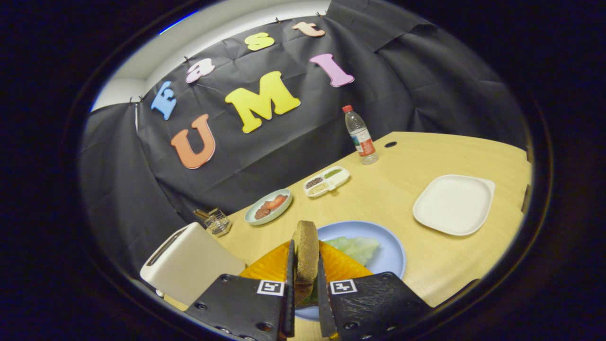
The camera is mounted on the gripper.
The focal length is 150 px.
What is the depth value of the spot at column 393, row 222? 22.7 centimeters.
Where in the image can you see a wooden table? column 416, row 156
